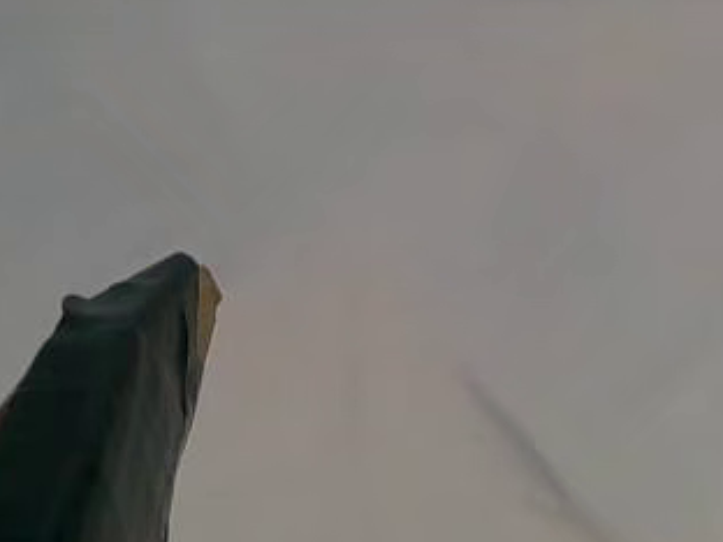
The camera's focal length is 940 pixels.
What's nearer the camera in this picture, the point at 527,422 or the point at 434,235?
point at 527,422
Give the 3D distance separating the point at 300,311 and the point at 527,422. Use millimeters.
135
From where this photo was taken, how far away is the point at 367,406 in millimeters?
474
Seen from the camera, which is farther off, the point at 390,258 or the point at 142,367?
point at 390,258
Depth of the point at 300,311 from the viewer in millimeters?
516
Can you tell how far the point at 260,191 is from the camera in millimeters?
584
